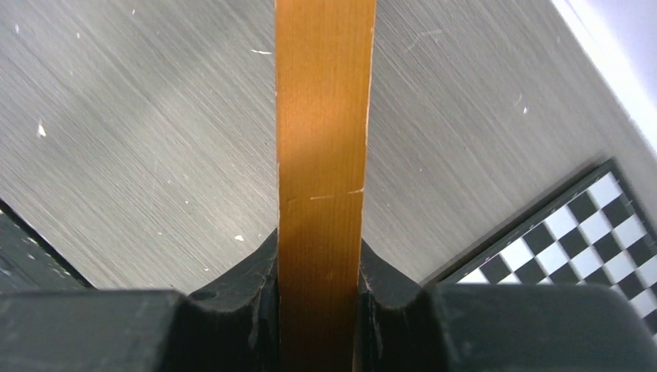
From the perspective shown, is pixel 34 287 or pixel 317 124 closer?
pixel 317 124

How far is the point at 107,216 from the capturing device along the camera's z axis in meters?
0.436

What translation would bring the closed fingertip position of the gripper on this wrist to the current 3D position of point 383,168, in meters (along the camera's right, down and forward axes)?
(0.081, -0.047, 0.296)

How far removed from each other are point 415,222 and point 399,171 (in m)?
0.074

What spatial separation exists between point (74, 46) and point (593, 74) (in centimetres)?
66.8

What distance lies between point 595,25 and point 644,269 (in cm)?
34.3

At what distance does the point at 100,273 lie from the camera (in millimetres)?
447

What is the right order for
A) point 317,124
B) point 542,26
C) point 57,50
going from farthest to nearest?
point 542,26, point 57,50, point 317,124

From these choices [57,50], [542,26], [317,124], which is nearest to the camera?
[317,124]

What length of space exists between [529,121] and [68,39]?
596mm

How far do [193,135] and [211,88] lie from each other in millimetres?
63

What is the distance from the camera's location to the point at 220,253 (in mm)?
452

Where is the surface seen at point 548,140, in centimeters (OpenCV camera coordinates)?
(30.8, -6.8, 45.5)

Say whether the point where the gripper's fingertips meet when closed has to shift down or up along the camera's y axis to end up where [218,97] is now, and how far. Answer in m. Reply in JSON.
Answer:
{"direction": "up", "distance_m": 0.135}

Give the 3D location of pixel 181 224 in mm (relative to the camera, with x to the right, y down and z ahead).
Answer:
(-189, 45, 443)

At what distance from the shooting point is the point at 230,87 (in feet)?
1.370

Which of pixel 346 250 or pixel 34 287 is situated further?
pixel 34 287

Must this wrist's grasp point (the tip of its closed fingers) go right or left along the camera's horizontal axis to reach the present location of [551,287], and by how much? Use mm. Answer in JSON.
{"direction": "right", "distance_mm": 27}

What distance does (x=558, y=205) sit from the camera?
45.0cm

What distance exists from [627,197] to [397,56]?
1.213 feet

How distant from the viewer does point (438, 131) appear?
0.444m

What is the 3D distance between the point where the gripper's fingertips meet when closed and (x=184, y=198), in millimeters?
340

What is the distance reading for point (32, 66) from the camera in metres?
0.404

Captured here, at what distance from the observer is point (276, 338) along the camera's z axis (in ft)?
0.301

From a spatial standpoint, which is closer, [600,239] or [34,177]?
[34,177]

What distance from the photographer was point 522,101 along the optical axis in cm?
44.5

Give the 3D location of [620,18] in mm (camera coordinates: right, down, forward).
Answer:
(362, -210, 406)
